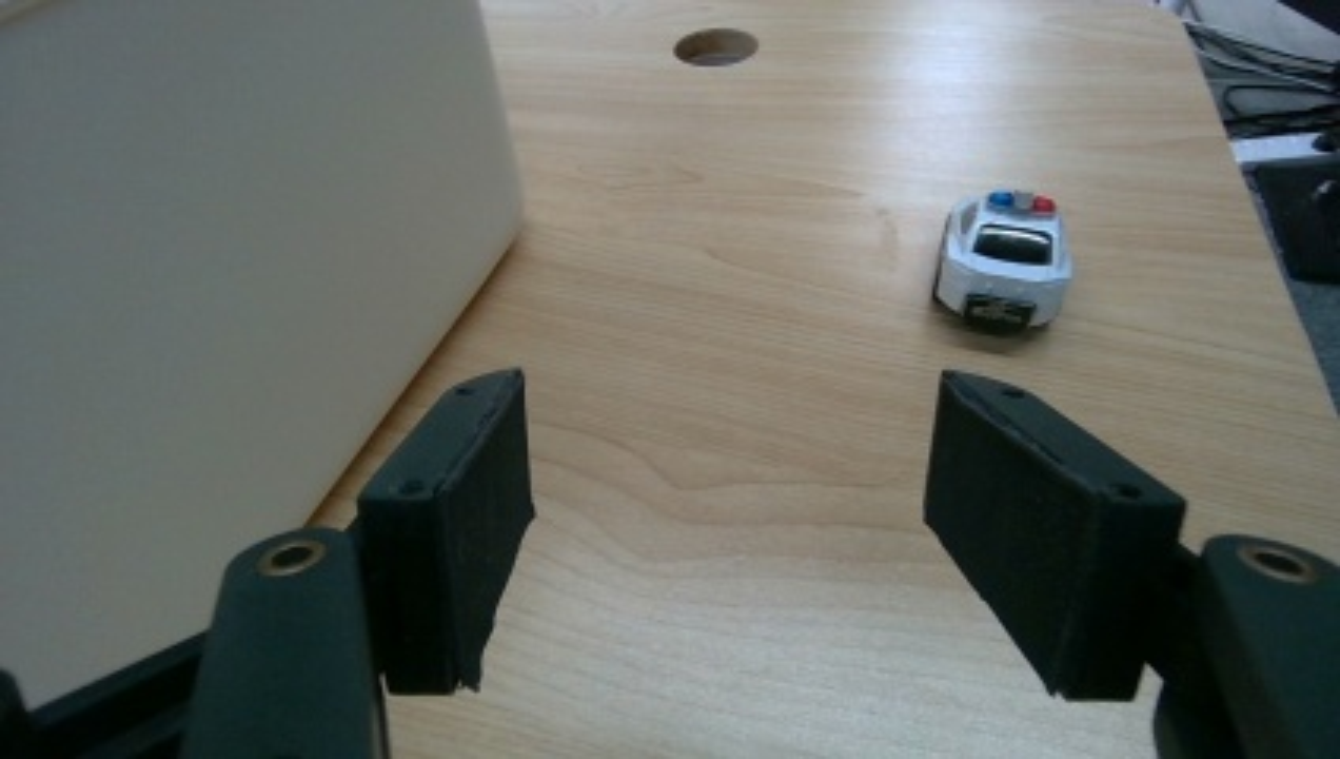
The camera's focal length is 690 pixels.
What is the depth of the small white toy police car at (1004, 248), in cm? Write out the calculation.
Real size ≈ 4.3 cm
Opposite edges: (996, 321), (1012, 192)
Size in the image = √((1012 − 996)² + (321 − 192)²) = 130 px
Depth = focal length × real size / size in the image = 690 × 4.3 / 130 = 22.8 cm
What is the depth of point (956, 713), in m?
0.163
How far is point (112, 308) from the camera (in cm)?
13.9
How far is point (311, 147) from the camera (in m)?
0.176
